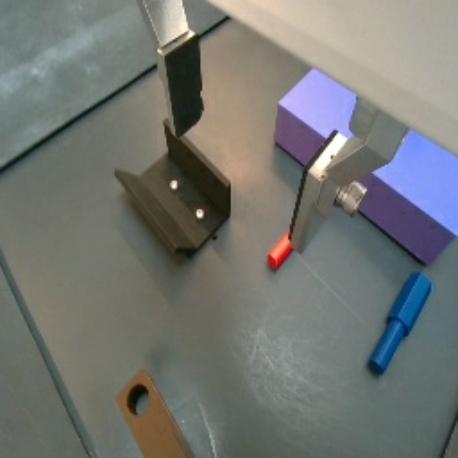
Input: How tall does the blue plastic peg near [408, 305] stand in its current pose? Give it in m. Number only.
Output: 0.022
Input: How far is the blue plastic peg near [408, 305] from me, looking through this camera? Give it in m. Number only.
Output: 0.287
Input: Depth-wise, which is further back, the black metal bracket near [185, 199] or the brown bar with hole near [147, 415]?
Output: black metal bracket
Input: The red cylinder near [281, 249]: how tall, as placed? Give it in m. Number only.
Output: 0.018
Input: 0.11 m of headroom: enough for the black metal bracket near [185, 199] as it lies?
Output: yes
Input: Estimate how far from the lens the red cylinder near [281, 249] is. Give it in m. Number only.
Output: 0.319
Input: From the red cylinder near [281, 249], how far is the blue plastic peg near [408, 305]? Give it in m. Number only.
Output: 0.136
